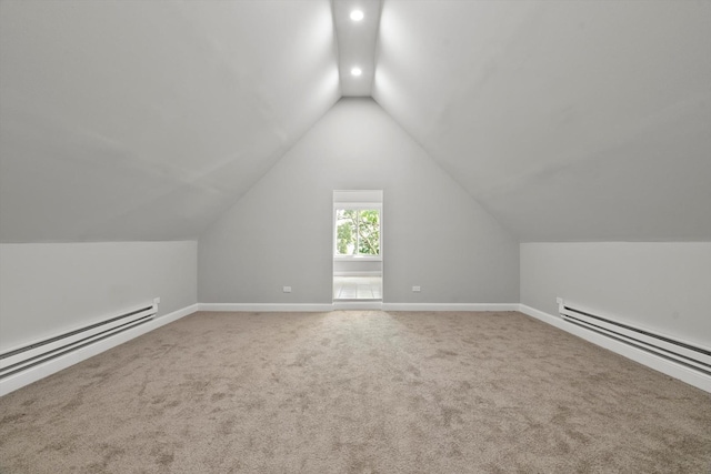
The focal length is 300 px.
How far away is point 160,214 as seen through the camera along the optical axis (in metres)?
3.49

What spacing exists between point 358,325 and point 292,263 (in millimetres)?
1569

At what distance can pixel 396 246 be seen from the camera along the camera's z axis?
5.02 m

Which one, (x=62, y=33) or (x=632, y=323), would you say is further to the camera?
(x=632, y=323)

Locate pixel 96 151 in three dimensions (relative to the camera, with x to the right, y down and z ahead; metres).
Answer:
(-1.75, -0.58, 2.04)

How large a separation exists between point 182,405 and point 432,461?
1721mm

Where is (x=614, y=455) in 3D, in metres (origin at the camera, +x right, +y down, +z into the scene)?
(1.41, 1.19, 1.65)

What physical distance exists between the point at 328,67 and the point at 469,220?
3.15m

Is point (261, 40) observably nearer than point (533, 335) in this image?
Yes

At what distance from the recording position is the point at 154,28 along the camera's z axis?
1.74m

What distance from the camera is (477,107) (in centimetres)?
297

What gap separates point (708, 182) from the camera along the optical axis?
1.84 meters

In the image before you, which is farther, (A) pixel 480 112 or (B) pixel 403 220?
(B) pixel 403 220

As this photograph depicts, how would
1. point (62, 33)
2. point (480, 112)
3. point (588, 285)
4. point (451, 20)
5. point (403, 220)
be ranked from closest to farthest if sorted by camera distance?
point (62, 33) < point (451, 20) < point (480, 112) < point (588, 285) < point (403, 220)

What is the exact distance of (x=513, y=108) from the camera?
2582 mm

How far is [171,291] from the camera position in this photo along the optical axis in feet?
14.5

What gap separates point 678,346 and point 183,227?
558 centimetres

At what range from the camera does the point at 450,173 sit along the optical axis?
4.94 m

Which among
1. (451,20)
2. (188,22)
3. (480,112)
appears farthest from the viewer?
(480,112)

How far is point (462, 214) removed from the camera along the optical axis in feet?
16.5

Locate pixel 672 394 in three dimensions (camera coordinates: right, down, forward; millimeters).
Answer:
(2422, 1205, 2311)

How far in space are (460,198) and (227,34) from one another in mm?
3963

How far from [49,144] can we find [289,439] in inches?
87.4
